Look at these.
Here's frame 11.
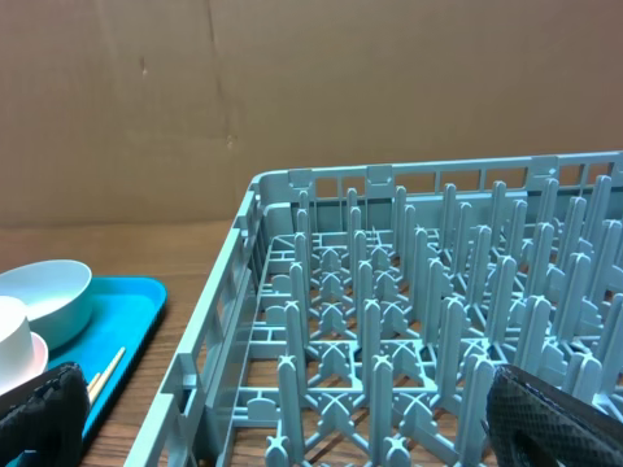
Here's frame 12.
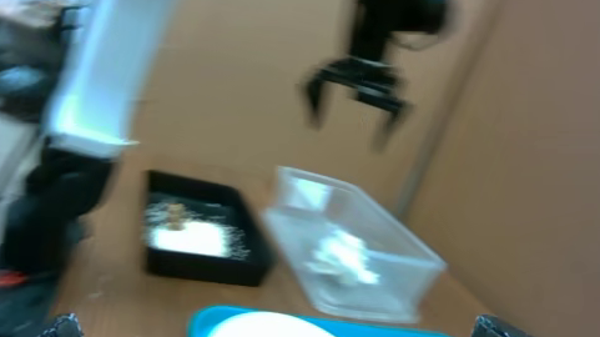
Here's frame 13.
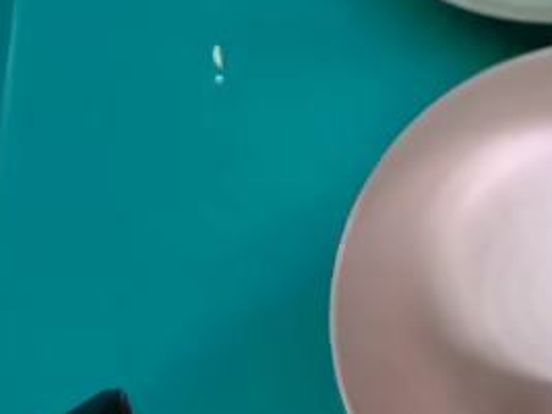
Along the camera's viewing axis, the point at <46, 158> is 23 centimetres out.
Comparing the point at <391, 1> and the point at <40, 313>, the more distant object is the point at <40, 313>.
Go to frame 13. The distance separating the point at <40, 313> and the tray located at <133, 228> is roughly 5 centimetres.
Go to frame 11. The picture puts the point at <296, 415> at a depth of 25 centimetres.
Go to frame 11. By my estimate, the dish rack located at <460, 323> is 28 centimetres from the camera.
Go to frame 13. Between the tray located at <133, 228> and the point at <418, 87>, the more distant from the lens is the tray located at <133, 228>.
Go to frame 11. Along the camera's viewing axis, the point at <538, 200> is 49 centimetres out.
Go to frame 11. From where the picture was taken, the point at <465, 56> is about 52 centimetres away.
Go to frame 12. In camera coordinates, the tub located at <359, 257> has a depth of 57 centimetres.
